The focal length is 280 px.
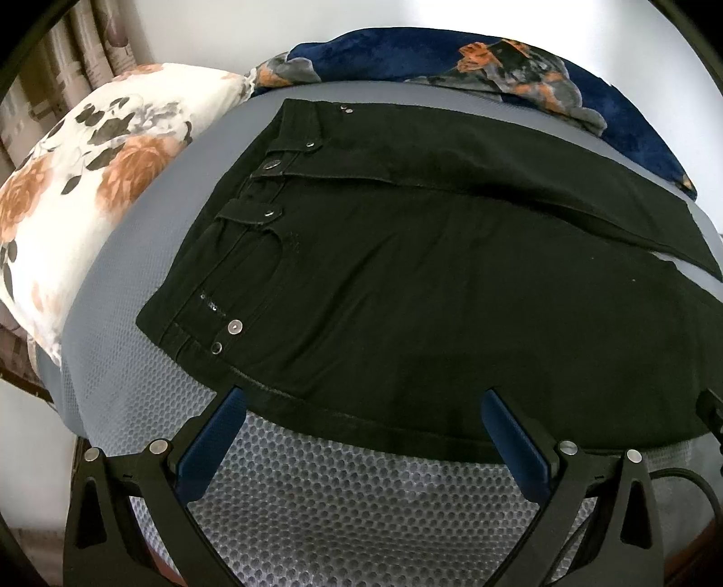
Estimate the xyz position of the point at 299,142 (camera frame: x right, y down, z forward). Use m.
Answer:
(-0.067, -0.172, 0.255)

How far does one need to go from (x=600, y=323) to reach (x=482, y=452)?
0.431ft

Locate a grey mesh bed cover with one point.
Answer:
[339,506]

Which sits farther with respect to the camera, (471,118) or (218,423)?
(471,118)

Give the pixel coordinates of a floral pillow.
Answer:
[77, 190]

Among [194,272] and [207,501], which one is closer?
[207,501]

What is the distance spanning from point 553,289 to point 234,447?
0.757 feet

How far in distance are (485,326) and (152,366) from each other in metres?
0.23

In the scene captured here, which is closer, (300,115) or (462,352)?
(462,352)

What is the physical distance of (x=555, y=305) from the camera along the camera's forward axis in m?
0.16

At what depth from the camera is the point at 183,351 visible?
0.500 feet

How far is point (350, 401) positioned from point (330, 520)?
0.223ft

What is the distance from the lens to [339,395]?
0.461 ft

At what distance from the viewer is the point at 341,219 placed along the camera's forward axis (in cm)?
19.6

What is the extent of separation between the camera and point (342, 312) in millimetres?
163

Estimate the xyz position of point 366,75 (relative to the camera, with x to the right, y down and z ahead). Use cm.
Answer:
(0.8, -40.2, 36.6)

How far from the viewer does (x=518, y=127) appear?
0.28m

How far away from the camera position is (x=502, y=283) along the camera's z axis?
0.551 ft

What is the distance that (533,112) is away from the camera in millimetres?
319
